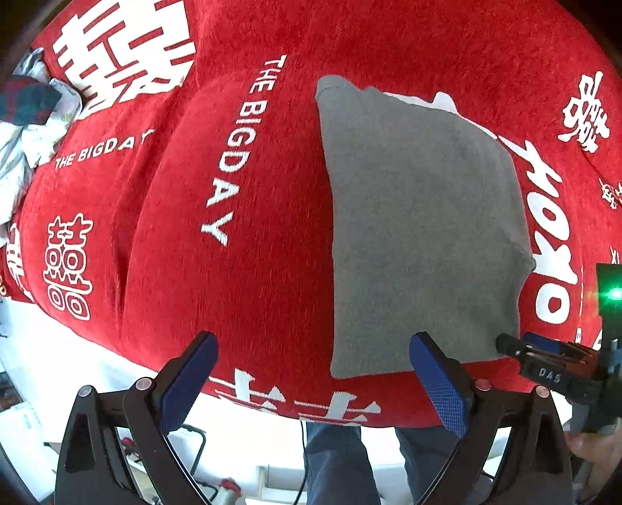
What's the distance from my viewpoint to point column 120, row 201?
I'd say 25.0 centimetres.
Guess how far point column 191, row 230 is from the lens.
I'd say 23.9 centimetres.
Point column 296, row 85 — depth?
26.2 centimetres, roughly.
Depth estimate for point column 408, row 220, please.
About 18.2 centimetres.
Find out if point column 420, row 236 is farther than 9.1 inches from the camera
No.
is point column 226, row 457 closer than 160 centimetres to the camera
Yes.
